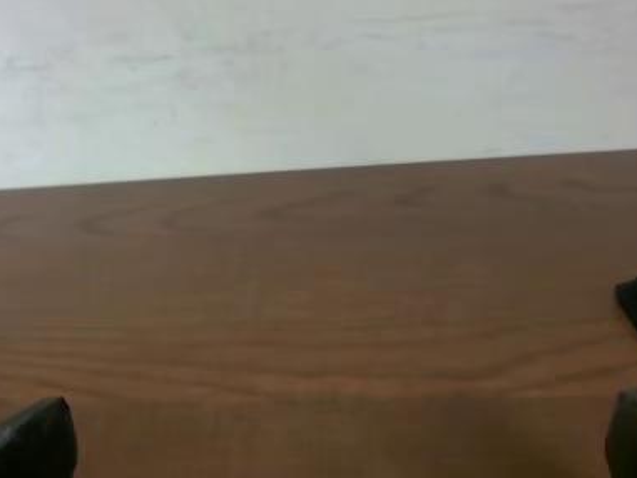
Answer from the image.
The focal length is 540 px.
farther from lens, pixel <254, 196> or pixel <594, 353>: Pixel <254, 196>
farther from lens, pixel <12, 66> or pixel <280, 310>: Pixel <12, 66>
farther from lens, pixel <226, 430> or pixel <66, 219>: Pixel <66, 219>
